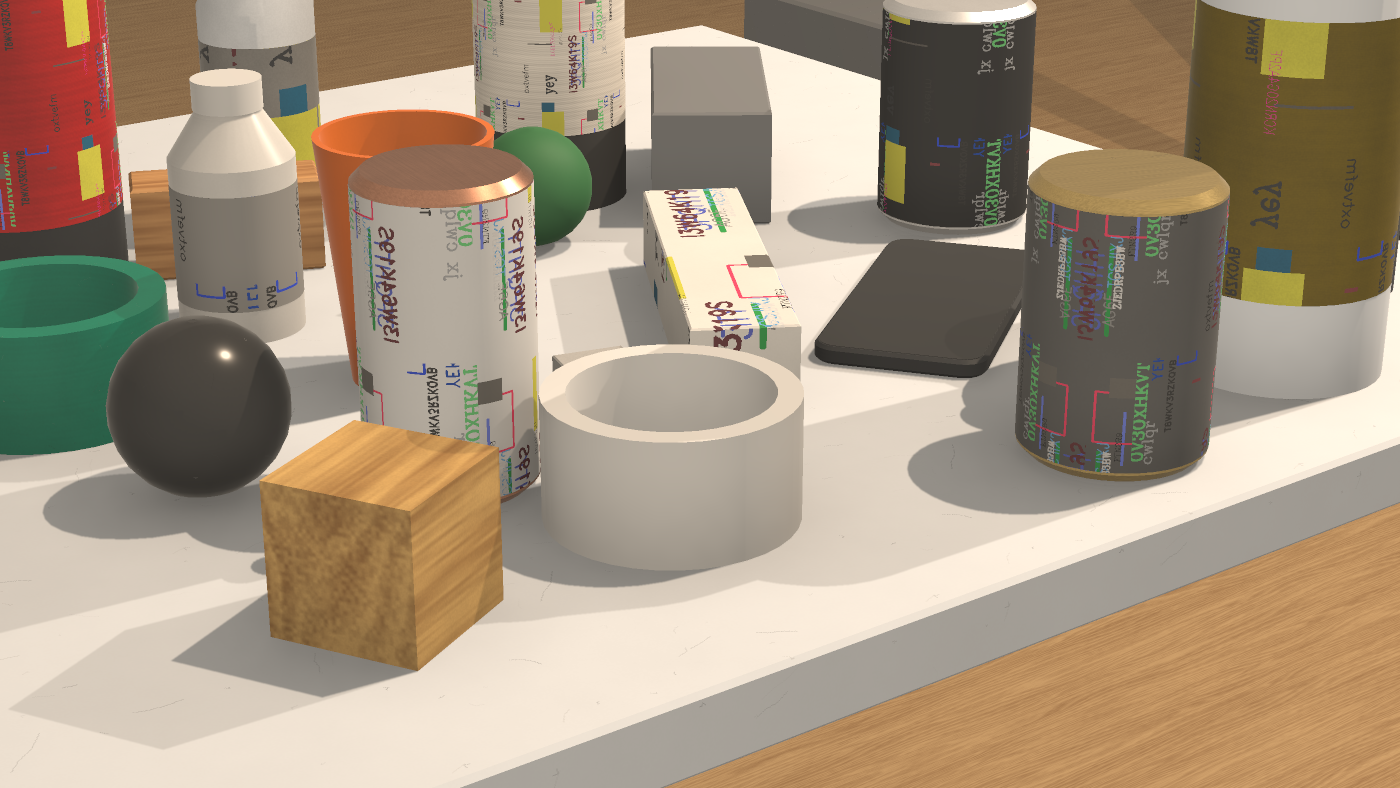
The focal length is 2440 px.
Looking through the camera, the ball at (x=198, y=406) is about eighty-six centimetres away.
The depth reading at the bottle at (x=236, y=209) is one hundred three centimetres.
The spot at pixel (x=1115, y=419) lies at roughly ninety centimetres from the camera.
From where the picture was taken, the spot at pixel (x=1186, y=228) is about eighty-eight centimetres away.
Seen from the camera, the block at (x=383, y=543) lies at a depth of seventy-six centimetres.
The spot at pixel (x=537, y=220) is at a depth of one hundred fifteen centimetres.
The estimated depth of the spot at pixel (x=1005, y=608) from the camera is eighty-four centimetres.
